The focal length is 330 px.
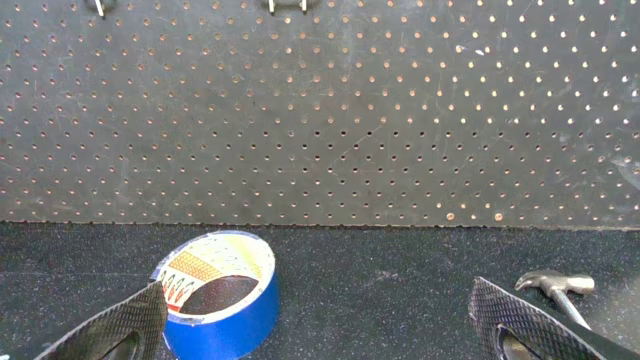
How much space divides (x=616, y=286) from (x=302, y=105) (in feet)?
1.056

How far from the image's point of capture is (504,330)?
8.0 centimetres

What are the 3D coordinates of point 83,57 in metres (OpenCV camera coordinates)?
(-0.222, -0.119, 0.307)

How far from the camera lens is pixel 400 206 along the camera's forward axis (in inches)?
13.69

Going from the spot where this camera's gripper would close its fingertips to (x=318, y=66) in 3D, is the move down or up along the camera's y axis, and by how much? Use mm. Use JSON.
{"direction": "up", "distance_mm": 138}

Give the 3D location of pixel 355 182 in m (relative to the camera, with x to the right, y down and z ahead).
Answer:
(0.039, -0.001, 0.340)

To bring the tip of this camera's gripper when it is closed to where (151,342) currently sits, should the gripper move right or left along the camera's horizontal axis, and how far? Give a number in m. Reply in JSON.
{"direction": "left", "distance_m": 0.046}

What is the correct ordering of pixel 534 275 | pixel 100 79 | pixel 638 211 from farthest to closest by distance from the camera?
pixel 638 211 > pixel 100 79 > pixel 534 275

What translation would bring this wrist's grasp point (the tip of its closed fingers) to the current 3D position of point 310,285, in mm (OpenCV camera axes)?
(-7, 60, 191)

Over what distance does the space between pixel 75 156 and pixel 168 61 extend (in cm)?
15.0

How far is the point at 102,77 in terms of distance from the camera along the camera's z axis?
1.027ft

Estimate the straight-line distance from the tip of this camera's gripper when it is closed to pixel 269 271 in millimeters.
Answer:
154

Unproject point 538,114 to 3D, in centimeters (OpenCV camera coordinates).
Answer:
(20.8, -6.5, 30.7)

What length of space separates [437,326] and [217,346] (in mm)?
164

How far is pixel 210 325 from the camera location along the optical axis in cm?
20.8

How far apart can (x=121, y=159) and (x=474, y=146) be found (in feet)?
1.187

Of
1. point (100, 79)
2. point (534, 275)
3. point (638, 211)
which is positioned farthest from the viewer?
point (638, 211)

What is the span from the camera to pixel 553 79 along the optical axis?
296 millimetres

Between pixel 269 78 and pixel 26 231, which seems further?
pixel 26 231

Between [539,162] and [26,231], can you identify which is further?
[26,231]

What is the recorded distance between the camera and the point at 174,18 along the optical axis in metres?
0.292

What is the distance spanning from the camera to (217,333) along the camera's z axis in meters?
0.213

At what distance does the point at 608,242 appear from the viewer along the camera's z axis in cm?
33.2

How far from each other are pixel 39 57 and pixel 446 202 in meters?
0.425

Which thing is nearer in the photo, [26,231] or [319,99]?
[319,99]

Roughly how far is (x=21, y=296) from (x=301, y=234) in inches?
10.03

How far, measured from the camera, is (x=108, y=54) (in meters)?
0.305
